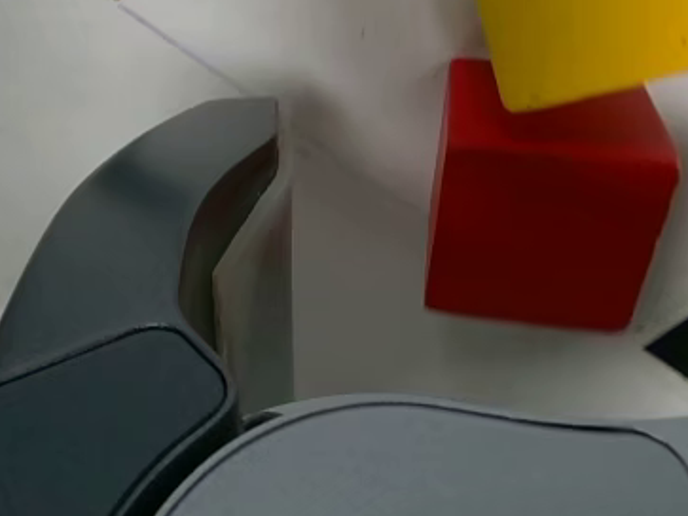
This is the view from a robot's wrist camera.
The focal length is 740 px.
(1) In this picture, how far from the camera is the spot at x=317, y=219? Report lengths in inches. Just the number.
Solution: 7.6
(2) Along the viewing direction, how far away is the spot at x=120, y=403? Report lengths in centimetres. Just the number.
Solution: 6.8
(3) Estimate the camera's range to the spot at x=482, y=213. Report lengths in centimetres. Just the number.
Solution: 13.5
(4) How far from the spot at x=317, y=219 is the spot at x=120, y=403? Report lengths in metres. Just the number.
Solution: 0.128
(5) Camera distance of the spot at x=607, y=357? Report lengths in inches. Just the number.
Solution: 8.3
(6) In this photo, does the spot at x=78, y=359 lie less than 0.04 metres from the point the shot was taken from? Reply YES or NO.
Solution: NO
